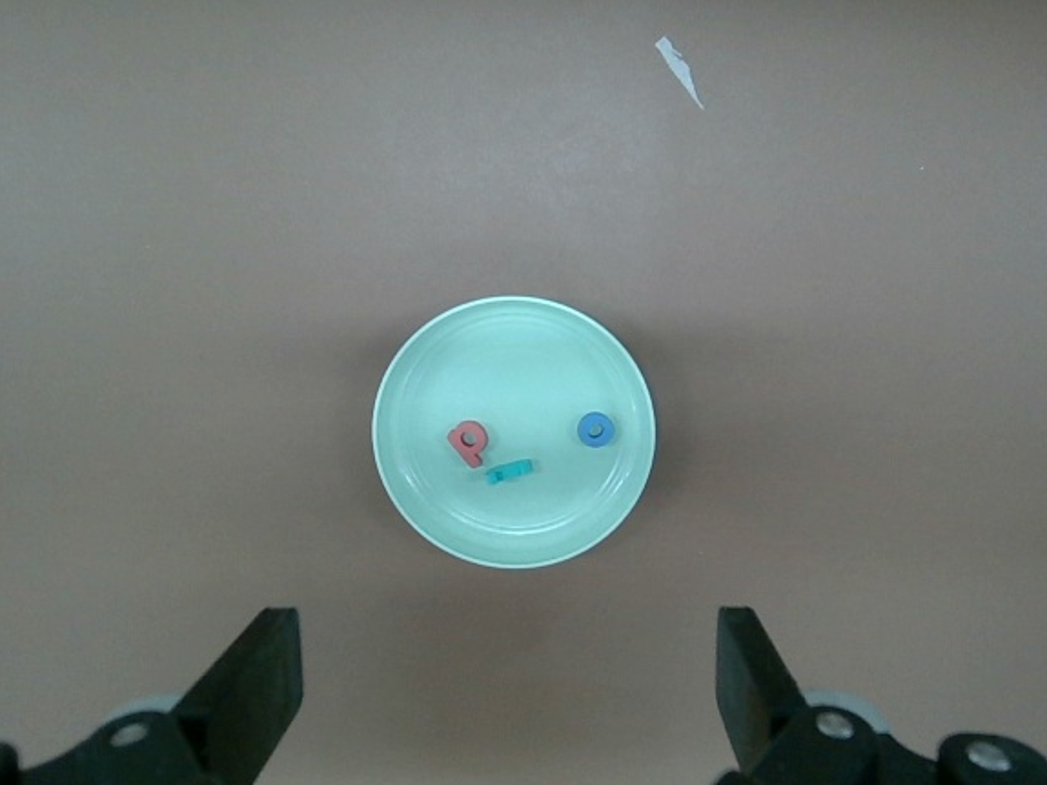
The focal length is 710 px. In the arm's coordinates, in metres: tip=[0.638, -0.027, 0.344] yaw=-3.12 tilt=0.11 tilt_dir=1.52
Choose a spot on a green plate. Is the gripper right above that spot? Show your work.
Green plate: at (516, 365)
Where the gripper would land: (544, 348)
Offset right in the picture ≈ -0.021 m
Offset up in the picture ≈ -0.012 m
Picture right, in the arm's axes = (cos(yaw), sin(yaw)) = (cos(-3.12), sin(-3.12)) = (-1.000, -0.022)
Picture up, in the arm's axes = (-sin(yaw), cos(yaw)) = (0.022, -1.000)
Move = offset right × picture right + offset up × picture up = -0.021 × (-1.000, -0.022) + (-0.012) × (0.022, -1.000) = (0.021, 0.012) m
Target = tip + move = (0.638, -0.027) + (0.021, 0.012) = (0.659, -0.015) m
Length of the move = √(0.021² + 0.012²) = 0.024 m
Lined up (within 0.02 m)? 0.024 ≥ 0.02, so no
